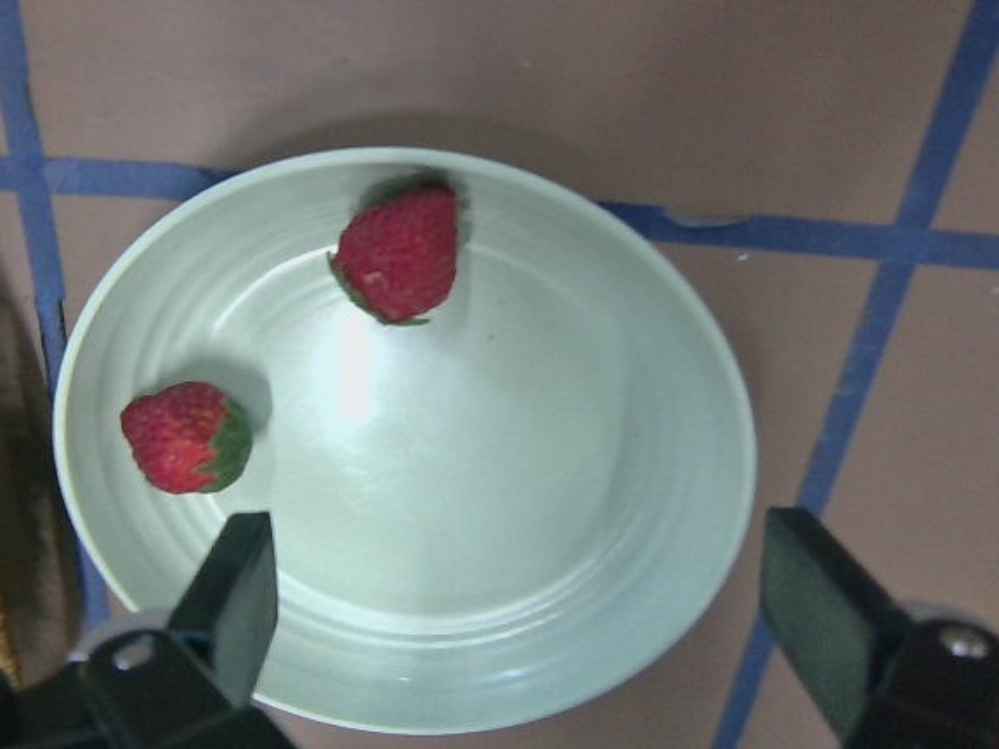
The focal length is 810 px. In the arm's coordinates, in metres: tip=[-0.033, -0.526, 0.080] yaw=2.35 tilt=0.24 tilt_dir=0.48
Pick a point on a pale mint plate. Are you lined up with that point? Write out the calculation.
Pale mint plate: at (548, 540)
Spot straight below the gripper: (522, 349)
Error right in the picture ≈ 0.009 m
Error up in the picture ≈ -0.068 m
Picture right, in the arm's axes = (cos(yaw), sin(yaw)) = (cos(2.35), sin(2.35)) = (-0.703, 0.711)
Picture up, in the arm's axes = (-sin(yaw), cos(yaw)) = (-0.711, -0.703)
Move = error right × picture right + error up × picture up = 0.009 × (-0.703, 0.711) + (-0.068) × (-0.711, -0.703) = (0.042, 0.054) m
Target = tip + move = (-0.033, -0.526) + (0.042, 0.054) = (0.009, -0.472) m
Distance to move = √(0.042² + 0.054²) = 0.068 m
Lined up (within 0.02 m)? 0.068 ≥ 0.02, so no
